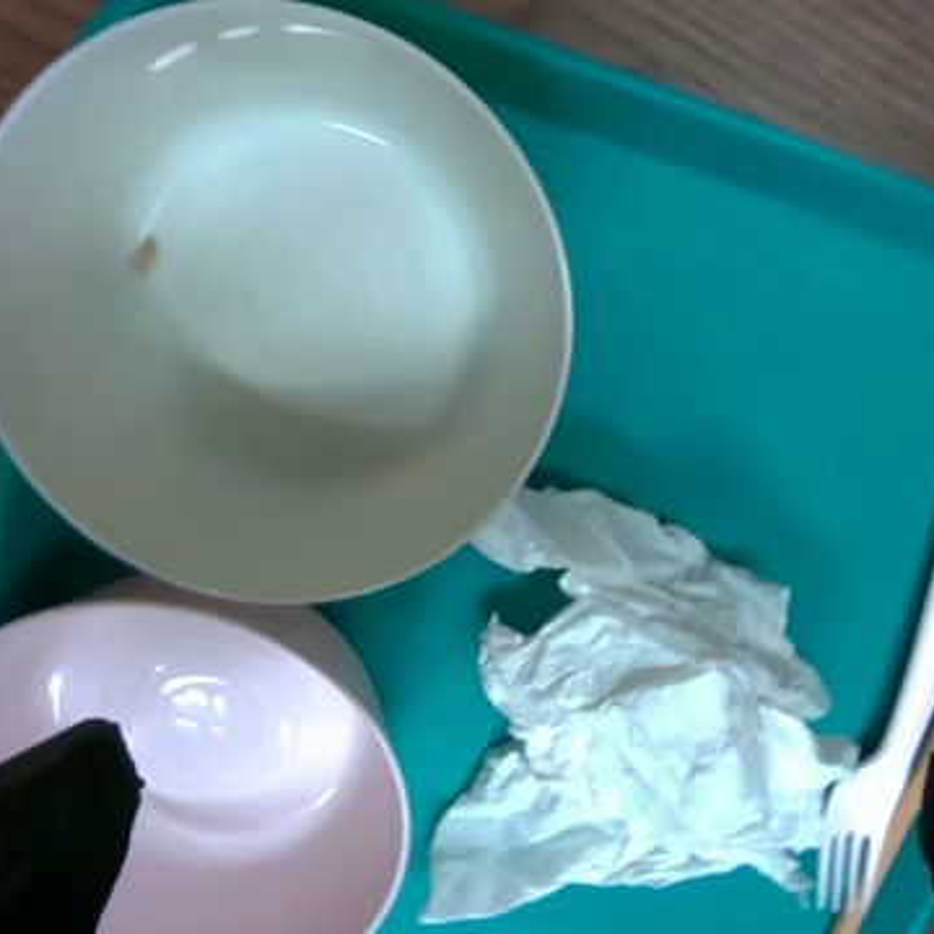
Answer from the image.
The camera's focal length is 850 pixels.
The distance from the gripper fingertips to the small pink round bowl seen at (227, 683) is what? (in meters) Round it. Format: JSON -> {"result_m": 0.17}
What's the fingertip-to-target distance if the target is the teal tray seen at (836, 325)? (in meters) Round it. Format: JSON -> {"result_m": 0.17}
